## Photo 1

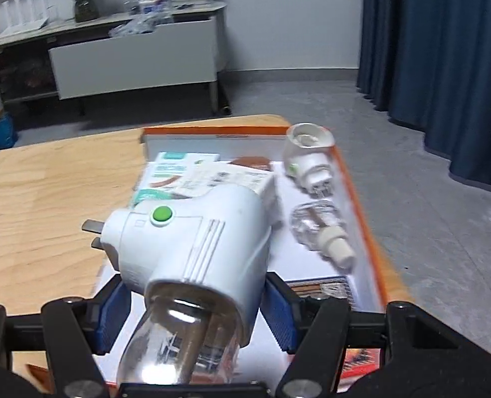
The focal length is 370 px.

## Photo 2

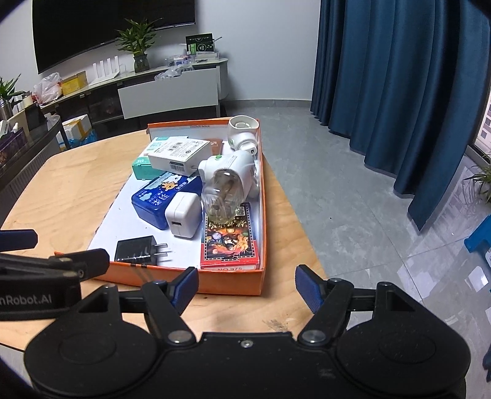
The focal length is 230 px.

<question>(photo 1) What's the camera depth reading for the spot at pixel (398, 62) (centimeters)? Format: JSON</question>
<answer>{"value_cm": 135.5}</answer>
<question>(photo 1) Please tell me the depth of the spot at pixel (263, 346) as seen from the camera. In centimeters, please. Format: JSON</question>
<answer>{"value_cm": 27.3}</answer>
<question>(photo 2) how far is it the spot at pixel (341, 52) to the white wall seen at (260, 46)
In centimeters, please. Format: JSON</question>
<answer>{"value_cm": 58.3}</answer>
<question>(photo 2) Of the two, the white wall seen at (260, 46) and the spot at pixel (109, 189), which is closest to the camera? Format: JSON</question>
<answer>{"value": "spot at pixel (109, 189)"}</answer>
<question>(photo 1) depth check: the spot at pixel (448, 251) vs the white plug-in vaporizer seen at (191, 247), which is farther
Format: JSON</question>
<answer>{"value": "spot at pixel (448, 251)"}</answer>
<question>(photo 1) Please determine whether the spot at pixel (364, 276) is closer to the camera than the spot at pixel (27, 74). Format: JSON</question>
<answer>{"value": true}</answer>
